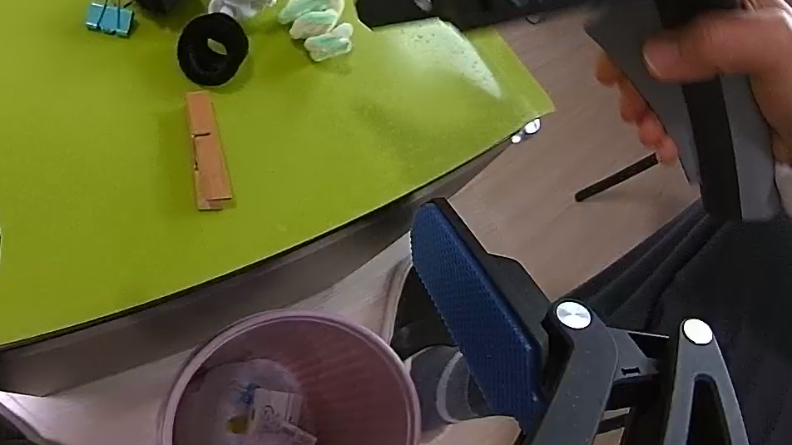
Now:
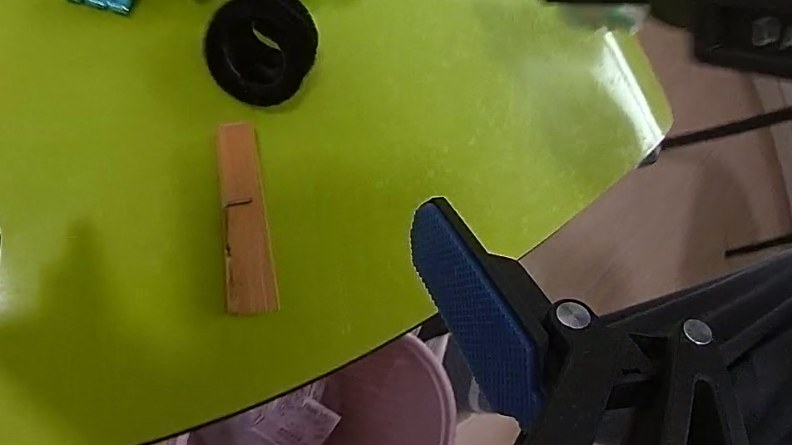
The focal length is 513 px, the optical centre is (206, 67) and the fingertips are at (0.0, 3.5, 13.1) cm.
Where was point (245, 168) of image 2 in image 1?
[205, 115]
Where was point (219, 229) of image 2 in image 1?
[189, 154]
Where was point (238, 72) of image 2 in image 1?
[198, 66]
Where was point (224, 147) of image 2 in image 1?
[190, 104]
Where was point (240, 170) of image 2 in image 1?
[202, 116]
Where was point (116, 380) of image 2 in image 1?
[116, 260]
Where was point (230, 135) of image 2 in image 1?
[194, 98]
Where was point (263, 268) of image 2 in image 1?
[220, 175]
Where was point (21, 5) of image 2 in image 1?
[55, 32]
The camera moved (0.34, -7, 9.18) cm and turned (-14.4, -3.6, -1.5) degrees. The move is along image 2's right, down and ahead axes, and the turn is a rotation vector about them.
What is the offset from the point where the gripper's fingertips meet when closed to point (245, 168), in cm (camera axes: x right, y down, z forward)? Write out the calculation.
In image 1: (205, 115)
Lens distortion: small
Without the rotation = (205, 115) rotated by (14.4, 3.6, 1.5) degrees = (238, -14)
Parallax in y = -14 − 168 = -182 px
Pixels from centre = -14 − 67 = -81 px
Depth = (focal length × move down − pixels from centre × move ahead) / parallax = (513 × (-7) − (-81) × 9.18) / (-182) = (-3591 − (-743.58)) / (-182) = -2847.42 / (-182) = 15.6 cm
Right of the camera = (x − centre x) × depth / focal length = (245 − 206) × 15.6 / 513 = 1.2 cm
Down from the camera = (y − centre y) × depth / focal length = (168 − 67) × 15.6 / 513 = 3.1 cm
From the fingertips = (right, down, depth) − fingertips = (1.2, 3.1, 15.6) − (0.0, 3.5, 13.1) = (1.2, -0.4, 2.5) cm
Between the fingers? no
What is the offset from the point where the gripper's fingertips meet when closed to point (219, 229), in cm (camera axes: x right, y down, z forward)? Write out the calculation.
In image 1: (189, 154)
Lens distortion: small
Without the rotation = (189, 154) rotated by (14.4, 3.6, 1.5) degrees = (221, 24)
Parallax in y = 24 − 229 = -205 px
Pixels from centre = 24 − 67 = -43 px
Depth = (focal length × move down − pixels from centre × move ahead) / parallax = (513 × (-7) − (-43) × 9.18) / (-205) = (-3591 − (-394.74)) / (-205) = -3196.26 / (-205) = 15.6 cm
Right of the camera ≈ 0.4 cm
Down from the camera ≈ 5.1 cm
From the fingertips = (right, down, depth) − fingertips = (0.4, 5.1, 15.6) − (0.0, 3.5, 13.1) = (0.4, 1.6, 2.5) cm
Between the fingers? no
